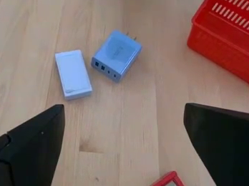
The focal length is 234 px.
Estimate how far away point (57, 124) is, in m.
0.095
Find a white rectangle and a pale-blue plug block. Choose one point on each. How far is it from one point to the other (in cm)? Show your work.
White rectangle: at (72, 74), depth ≈ 29.4 cm
Pale-blue plug block: at (115, 57), depth ≈ 29.9 cm
Difference across the image ≈ 5.9 cm
Depth difference = 29.9 - 29.4 = 0.5 cm
Distance = sqrt(difference across the image^2 + depth difference^2) = sqrt(5.9^2 + 0.5^2) = 5.9 cm
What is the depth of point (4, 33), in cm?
32.8
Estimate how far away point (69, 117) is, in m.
0.285
